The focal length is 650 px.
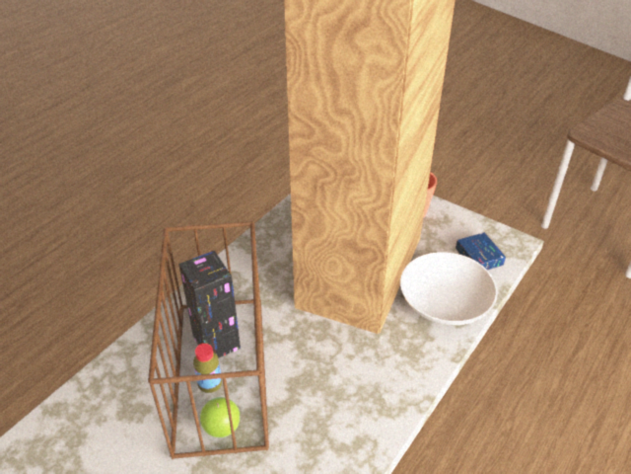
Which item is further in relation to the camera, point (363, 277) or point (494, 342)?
point (494, 342)

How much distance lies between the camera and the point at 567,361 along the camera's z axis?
2.229 metres

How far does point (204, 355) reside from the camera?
1142 millimetres

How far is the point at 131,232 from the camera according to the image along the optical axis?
2714mm

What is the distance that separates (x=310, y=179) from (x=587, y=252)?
6.167 feet

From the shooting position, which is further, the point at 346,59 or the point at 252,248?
the point at 252,248

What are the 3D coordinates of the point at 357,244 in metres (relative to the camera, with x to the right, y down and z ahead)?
(0.075, 0.013, 1.164)

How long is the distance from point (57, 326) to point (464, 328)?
1607 mm

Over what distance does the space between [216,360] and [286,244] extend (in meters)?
0.402

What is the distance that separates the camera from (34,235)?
2.701 meters

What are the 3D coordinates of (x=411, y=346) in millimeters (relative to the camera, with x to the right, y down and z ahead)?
(188, 213, 1279)

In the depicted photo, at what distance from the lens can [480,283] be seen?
4.500 feet

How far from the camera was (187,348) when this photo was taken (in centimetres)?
127.6

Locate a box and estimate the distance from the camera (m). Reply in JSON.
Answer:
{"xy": [211, 302], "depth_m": 1.152}

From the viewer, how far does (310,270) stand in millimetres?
1257

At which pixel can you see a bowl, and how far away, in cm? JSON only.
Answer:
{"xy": [449, 288], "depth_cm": 138.6}

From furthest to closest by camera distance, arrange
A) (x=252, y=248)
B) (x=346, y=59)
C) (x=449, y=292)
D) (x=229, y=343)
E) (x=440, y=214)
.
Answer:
(x=440, y=214) → (x=449, y=292) → (x=229, y=343) → (x=252, y=248) → (x=346, y=59)

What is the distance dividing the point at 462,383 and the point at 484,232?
0.850 meters

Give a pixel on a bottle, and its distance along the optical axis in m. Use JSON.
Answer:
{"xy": [205, 366], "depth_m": 1.152}

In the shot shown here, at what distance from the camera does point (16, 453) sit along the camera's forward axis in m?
1.111
